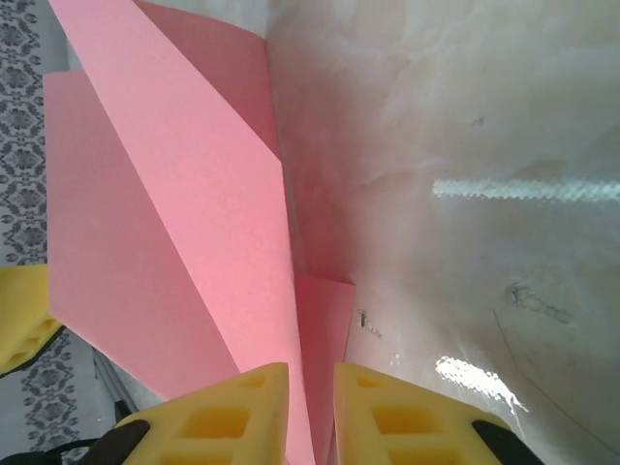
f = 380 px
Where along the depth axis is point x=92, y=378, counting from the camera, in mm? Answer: 646
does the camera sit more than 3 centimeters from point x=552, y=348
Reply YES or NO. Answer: YES.
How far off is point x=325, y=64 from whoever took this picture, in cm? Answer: 12.9
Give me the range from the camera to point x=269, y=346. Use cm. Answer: 11.8
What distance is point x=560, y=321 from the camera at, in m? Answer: 0.080
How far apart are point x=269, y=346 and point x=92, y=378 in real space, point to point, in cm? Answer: 67.2
